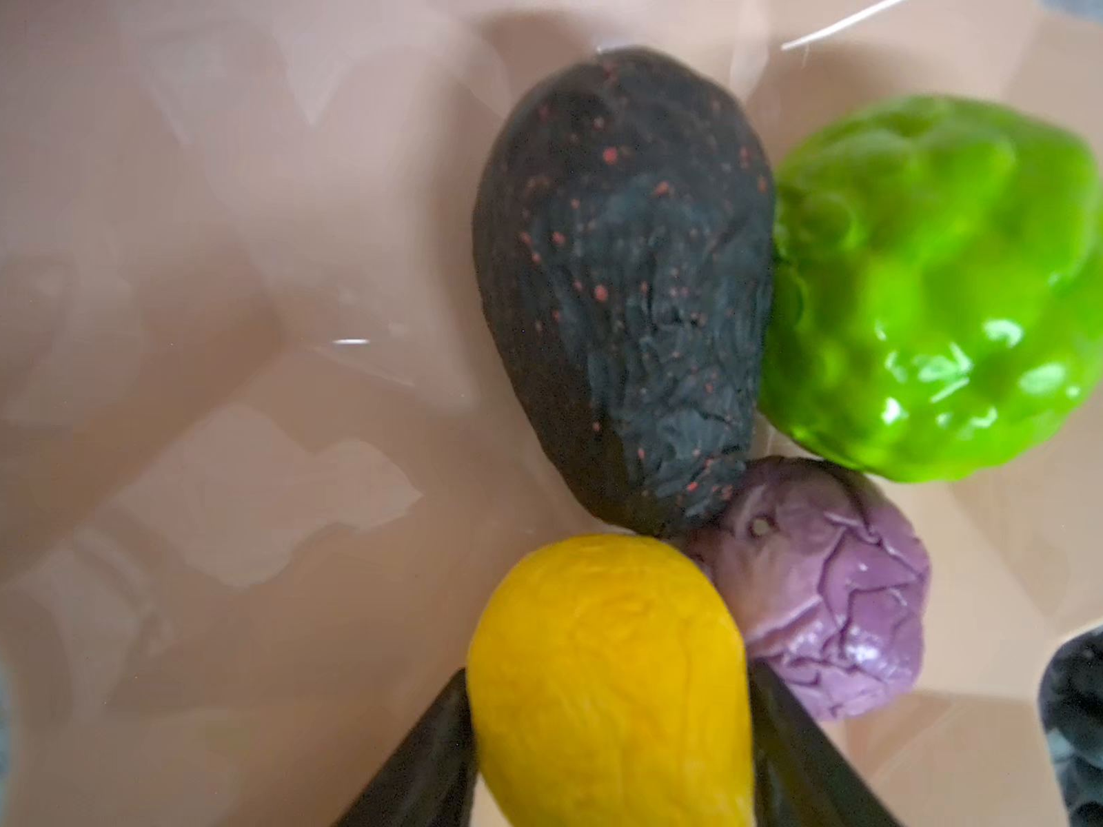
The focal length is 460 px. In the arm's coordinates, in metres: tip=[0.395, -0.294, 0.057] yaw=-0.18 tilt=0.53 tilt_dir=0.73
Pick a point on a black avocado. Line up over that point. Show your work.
Black avocado: at (622, 213)
Going straight down, the gripper lands at: (607, 694)
Error right in the image ≈ -0.005 m (measured in the arm's xy plane; from this camera angle, the point appears right of the landing spot)
Error up in the image ≈ 0.081 m
Image right, in the arm's axes = (cos(yaw), sin(yaw)) = (cos(-0.18), sin(-0.18)) = (0.984, -0.179)
Image up, in the arm's axes = (-sin(yaw), cos(yaw)) = (0.179, 0.984)
Move = error right * image right + error up * image up = -0.005 * (0.984, -0.179) + 0.081 * (0.179, 0.984) = (0.010, 0.081) m
Goal = tip + move = (0.395, -0.294) + (0.010, 0.081) = (0.405, -0.213) m
Distance to move = sqrt(0.010^2 + 0.081^2) = 0.082 m
Lined up already (within 0.02 m)? 0.082 >= 0.02, so no
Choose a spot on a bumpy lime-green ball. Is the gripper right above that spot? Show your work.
Bumpy lime-green ball: at (953, 308)
Going straight down, the gripper lands at: (607, 694)
Error right in the image ≈ 0.046 m
Error up in the image ≈ 0.069 m
Image right, in the arm's axes = (cos(yaw), sin(yaw)) = (cos(-0.18), sin(-0.18)) = (0.984, -0.179)
Image up, in the arm's axes = (-sin(yaw), cos(yaw)) = (0.179, 0.984)
Move = error right * image right + error up * image up = 0.046 * (0.984, -0.179) + 0.069 * (0.179, 0.984) = (0.058, 0.060) m
Goal = tip + move = (0.395, -0.294) + (0.058, 0.060) = (0.453, -0.234) m
Distance to move = sqrt(0.058^2 + 0.060^2) = 0.083 m
Lined up (within 0.02 m)? 0.083 >= 0.02, so no
